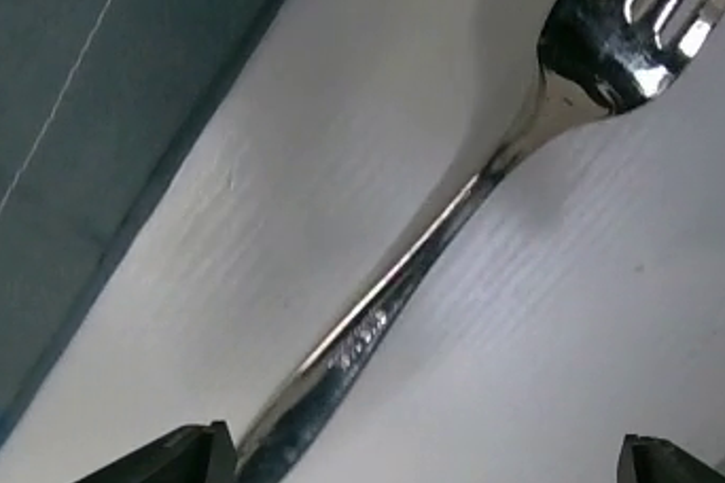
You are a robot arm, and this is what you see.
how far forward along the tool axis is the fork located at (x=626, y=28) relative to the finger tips Ignoring sideways offset, the fork located at (x=626, y=28) is ahead of the fingertips along the tool axis by 6.1 centimeters.
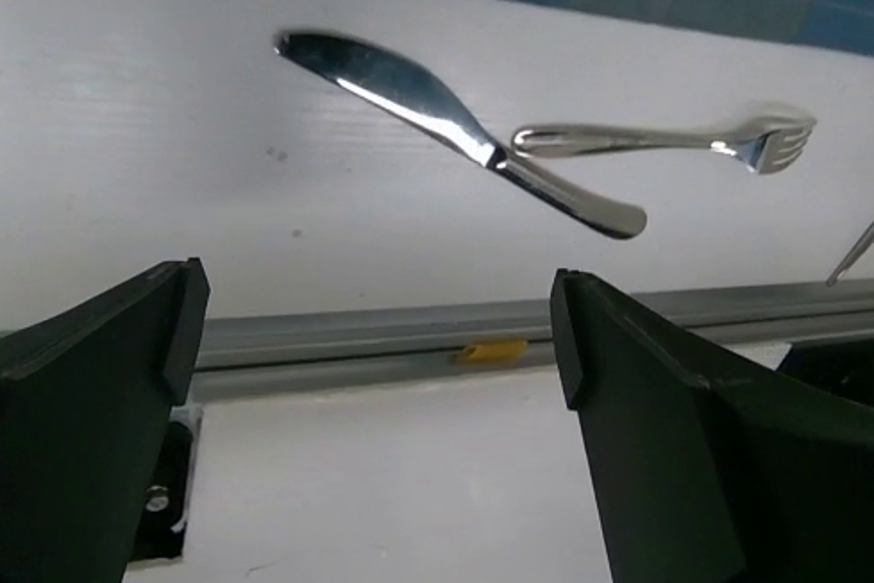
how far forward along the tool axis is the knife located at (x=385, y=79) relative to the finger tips Ignoring sideways offset, the knife located at (x=385, y=79) is ahead of the fingertips along the tool axis by 13.0 centimeters.
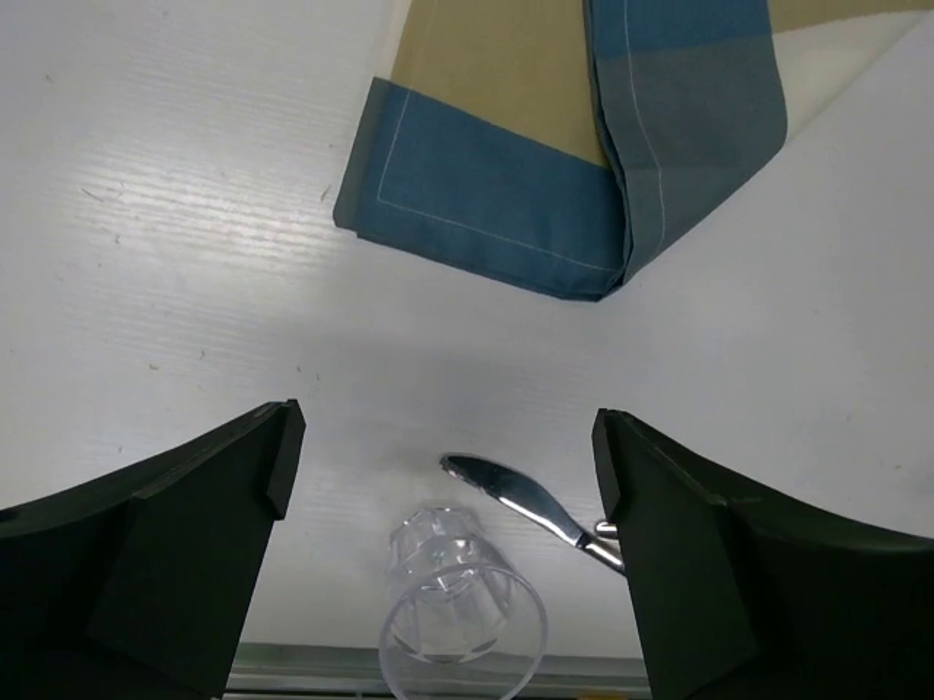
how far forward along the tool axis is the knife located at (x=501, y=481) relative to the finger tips Ignoring sideways offset, the knife located at (x=501, y=481) is ahead of the fingertips along the tool axis by 8.5 centimeters.
